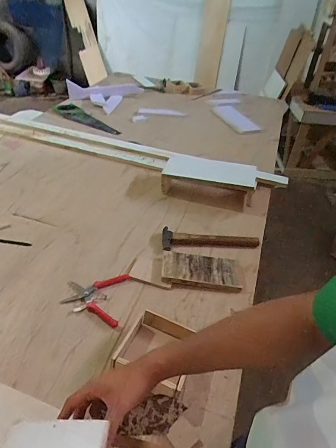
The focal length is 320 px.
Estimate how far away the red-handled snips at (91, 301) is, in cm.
82.1
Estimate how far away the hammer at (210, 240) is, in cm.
98.8
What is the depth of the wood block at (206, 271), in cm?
88.3
